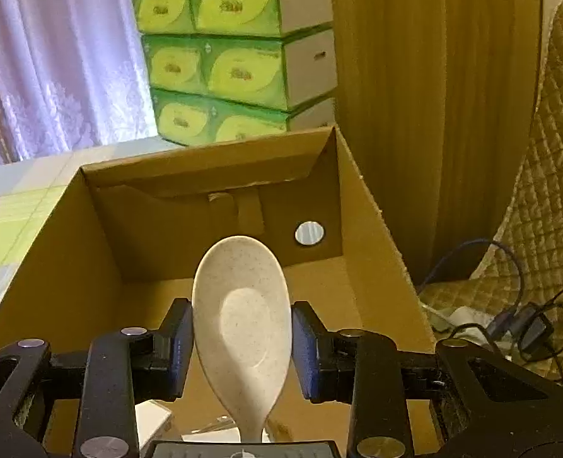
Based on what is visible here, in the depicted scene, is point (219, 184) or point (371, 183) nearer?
point (219, 184)

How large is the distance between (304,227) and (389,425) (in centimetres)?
35.0

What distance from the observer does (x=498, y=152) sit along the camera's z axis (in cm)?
82.9

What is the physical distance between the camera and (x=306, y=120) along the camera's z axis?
531 millimetres

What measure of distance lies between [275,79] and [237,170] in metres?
0.167

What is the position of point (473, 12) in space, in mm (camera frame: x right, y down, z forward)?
(320, -345, 668)

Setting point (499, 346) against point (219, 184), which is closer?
point (219, 184)

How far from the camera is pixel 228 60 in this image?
51.8 cm

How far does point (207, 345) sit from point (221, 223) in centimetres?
25.5

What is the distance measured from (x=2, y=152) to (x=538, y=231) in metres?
1.642

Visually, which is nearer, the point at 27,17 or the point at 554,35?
the point at 554,35

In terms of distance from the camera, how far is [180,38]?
0.553 metres

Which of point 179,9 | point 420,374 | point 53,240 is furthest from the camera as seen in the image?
point 179,9

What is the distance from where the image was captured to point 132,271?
16.57 inches

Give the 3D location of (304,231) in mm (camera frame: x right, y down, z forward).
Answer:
(20, 2, 416)

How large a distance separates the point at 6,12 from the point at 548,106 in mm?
1550

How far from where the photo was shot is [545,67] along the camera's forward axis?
0.624 m

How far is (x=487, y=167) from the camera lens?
2.774 ft

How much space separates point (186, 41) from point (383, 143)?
379 millimetres

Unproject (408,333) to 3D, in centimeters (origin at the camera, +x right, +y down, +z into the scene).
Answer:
(6.0, 4.9, 21.5)

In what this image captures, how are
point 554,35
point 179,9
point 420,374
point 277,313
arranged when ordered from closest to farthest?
point 420,374, point 277,313, point 179,9, point 554,35

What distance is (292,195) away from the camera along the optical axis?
0.389 m

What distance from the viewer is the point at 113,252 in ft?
1.331
